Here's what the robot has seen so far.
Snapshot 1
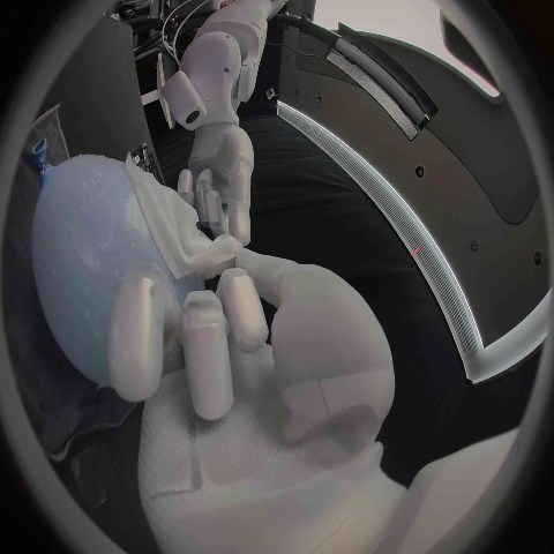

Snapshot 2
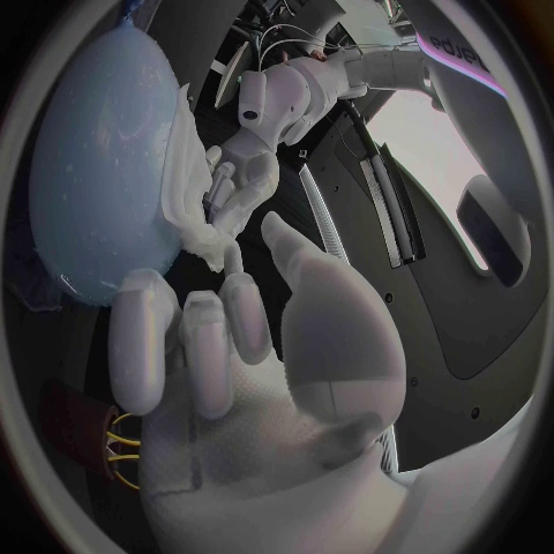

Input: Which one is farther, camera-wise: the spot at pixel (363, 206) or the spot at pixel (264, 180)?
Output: The spot at pixel (363, 206).
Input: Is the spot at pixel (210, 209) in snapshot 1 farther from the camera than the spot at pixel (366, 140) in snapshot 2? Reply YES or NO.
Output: NO.
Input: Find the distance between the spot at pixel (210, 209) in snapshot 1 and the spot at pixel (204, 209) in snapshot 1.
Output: 9 mm.
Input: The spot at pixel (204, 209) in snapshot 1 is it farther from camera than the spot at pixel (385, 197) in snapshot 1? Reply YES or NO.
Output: NO.
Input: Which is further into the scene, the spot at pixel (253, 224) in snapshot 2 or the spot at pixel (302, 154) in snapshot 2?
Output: The spot at pixel (302, 154) in snapshot 2.
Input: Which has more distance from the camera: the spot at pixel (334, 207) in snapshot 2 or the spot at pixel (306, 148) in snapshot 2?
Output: The spot at pixel (306, 148) in snapshot 2.
